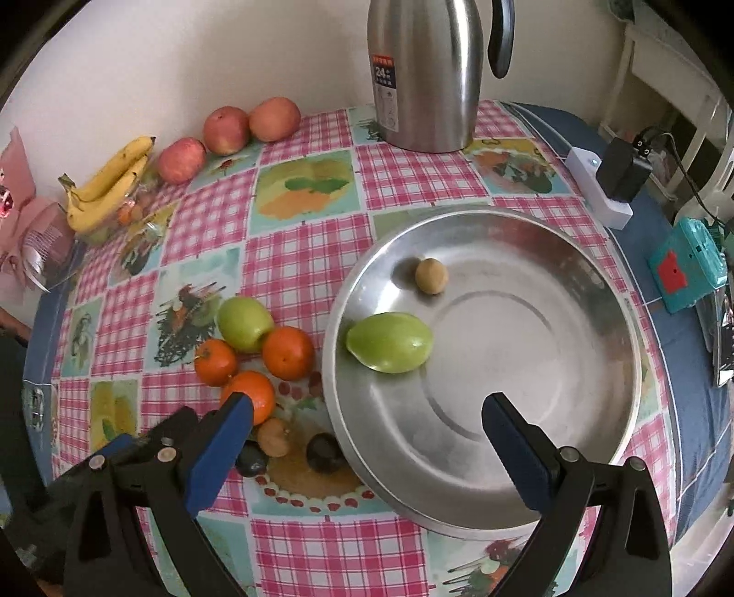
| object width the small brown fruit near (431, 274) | 25 millimeters. |
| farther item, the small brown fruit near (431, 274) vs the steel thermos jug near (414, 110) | The steel thermos jug. |
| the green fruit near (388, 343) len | 54 millimeters. |
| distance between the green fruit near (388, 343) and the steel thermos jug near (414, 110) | 250 millimeters. |
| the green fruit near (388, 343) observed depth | 165 millimeters. |
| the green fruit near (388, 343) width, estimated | 37 millimeters. |
